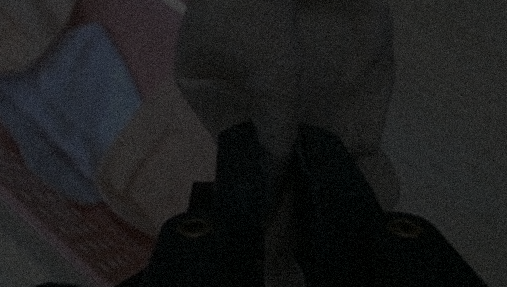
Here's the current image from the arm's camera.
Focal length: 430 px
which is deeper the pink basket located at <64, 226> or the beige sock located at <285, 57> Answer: The pink basket
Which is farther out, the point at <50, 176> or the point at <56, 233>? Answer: The point at <50, 176>
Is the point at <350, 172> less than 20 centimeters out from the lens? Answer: Yes
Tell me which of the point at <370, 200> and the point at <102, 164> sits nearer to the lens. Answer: The point at <370, 200>
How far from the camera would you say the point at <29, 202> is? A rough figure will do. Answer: 23 centimeters
